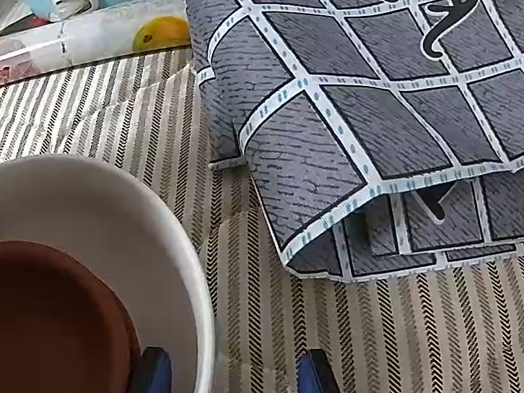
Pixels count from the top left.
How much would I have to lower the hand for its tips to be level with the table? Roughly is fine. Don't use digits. Twenty-four millimetres
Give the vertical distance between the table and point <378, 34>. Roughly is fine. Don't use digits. Forty-six millimetres
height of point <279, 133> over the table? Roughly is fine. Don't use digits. Fifty-three millimetres
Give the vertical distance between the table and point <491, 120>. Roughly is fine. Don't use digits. Thirty-one millimetres
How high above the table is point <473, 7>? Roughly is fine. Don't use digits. Fifty-one millimetres
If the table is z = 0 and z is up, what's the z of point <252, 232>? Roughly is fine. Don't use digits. Zero millimetres
